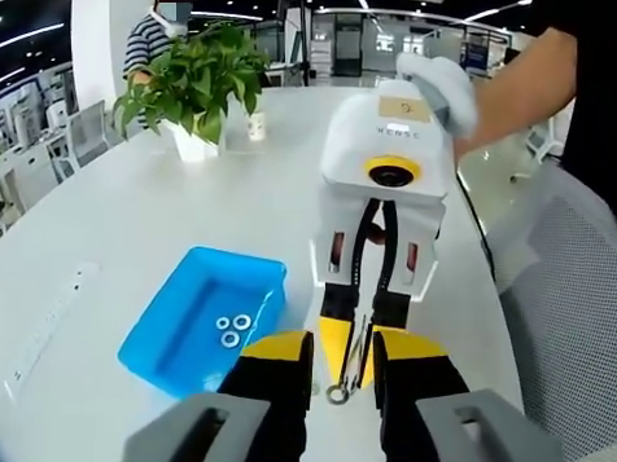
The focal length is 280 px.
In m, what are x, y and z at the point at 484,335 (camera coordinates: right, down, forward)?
(0.185, 0.120, 0.237)

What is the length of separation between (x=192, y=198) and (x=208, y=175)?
0.335ft

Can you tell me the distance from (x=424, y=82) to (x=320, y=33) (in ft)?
20.862

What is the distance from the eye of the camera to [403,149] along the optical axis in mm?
113

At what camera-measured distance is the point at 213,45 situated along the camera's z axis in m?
0.509

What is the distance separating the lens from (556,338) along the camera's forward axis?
0.181 m

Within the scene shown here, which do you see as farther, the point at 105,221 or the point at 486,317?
the point at 105,221

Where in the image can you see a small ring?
(338, 394)

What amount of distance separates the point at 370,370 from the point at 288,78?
8.108 feet

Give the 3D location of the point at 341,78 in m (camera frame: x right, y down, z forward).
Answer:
(0.660, -3.342, 5.295)

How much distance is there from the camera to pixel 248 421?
0.177 feet

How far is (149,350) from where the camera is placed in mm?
226

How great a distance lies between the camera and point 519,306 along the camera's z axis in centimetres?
26.0

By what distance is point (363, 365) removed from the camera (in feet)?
0.510

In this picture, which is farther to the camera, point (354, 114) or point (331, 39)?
point (331, 39)

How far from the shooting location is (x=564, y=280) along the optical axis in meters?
0.198

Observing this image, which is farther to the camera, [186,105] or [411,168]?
[186,105]

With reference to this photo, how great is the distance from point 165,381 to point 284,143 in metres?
0.643
